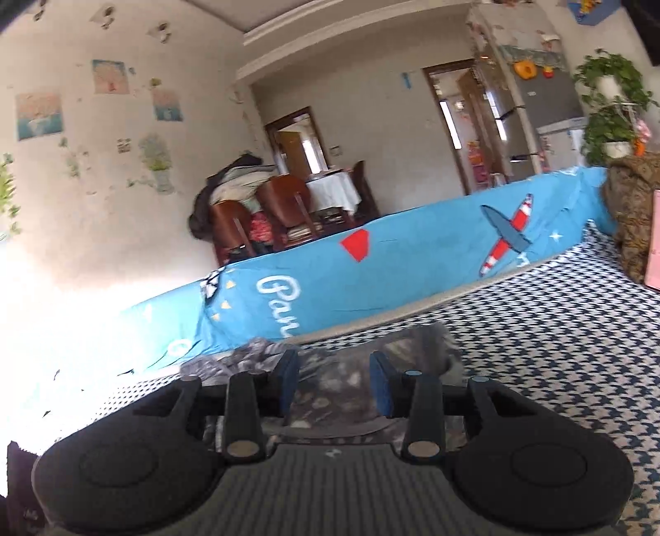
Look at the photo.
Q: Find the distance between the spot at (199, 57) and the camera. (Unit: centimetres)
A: 216.1 centimetres
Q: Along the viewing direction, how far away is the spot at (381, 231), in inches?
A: 23.1 inches
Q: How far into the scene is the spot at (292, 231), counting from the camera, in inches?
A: 79.0 inches
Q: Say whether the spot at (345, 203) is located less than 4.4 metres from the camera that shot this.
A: Yes
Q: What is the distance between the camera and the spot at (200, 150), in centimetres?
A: 215.2 centimetres
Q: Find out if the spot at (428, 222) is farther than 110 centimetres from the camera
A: No
